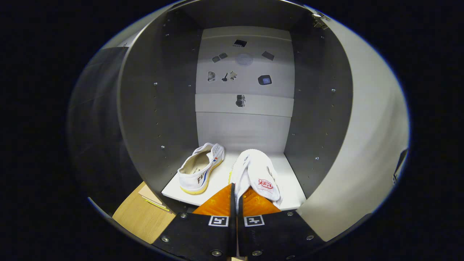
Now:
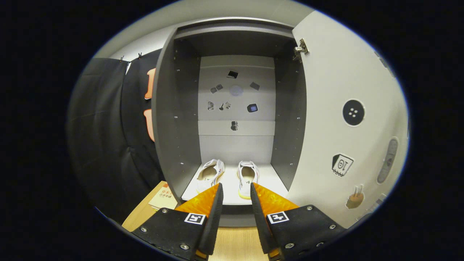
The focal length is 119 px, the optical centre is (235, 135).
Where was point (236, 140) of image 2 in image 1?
[241, 119]
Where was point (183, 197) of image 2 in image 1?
[164, 192]
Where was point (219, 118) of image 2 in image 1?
[221, 91]
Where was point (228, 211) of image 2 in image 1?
hidden
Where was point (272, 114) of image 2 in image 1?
[289, 90]
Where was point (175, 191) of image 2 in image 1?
[151, 183]
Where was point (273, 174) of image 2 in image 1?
[287, 168]
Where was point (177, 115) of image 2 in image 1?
[159, 81]
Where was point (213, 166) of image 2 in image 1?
[206, 153]
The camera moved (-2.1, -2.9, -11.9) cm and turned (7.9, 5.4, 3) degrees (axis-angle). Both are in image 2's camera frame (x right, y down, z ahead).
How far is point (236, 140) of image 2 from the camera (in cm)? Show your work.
Same point in image 1: (241, 119)
Lens distortion: small
Without the rotation = (241, 119) rotated by (-7.9, -5.4, -3) degrees = (229, 136)
Parallax in x = 229 − 236 = -7 px, too small to triangulate
Depth by eye ≈ 53.5 cm
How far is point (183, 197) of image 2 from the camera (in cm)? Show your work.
Same point in image 1: (164, 192)
Lens distortion: too large to triangulate
Depth by eye ≈ 29.7 cm
